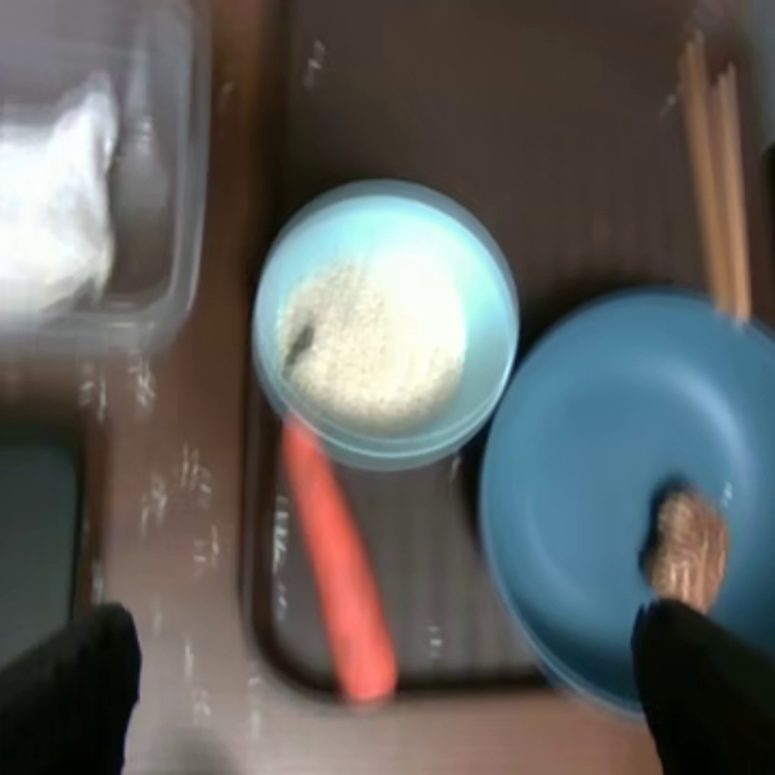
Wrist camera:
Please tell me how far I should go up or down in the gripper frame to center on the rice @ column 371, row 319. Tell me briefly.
You'd move 49 mm down.
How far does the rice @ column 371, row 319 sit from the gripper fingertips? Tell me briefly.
It's 258 mm.
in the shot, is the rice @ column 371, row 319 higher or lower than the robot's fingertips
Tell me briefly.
In the shot, the rice @ column 371, row 319 appears higher than the robot's fingertips.
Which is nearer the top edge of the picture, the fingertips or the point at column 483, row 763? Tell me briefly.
The fingertips are closer to the top edge than the point at column 483, row 763.
